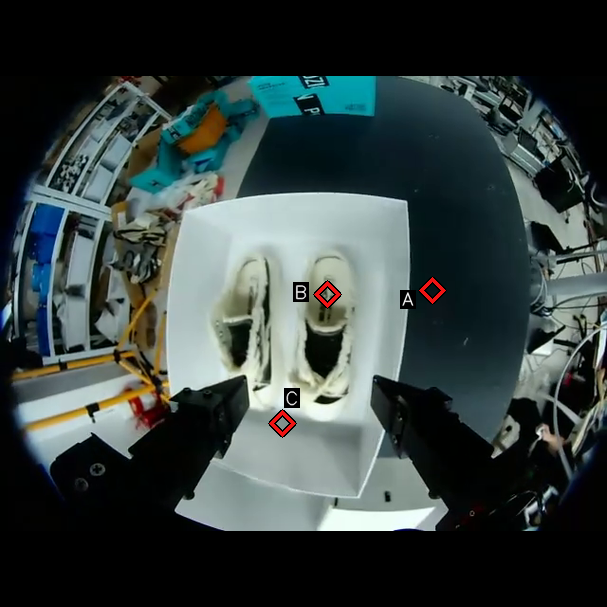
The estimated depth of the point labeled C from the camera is 32.9 cm.
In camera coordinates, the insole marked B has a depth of 30.0 cm.
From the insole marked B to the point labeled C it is 24.9 cm.
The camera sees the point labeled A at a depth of 29.2 cm.
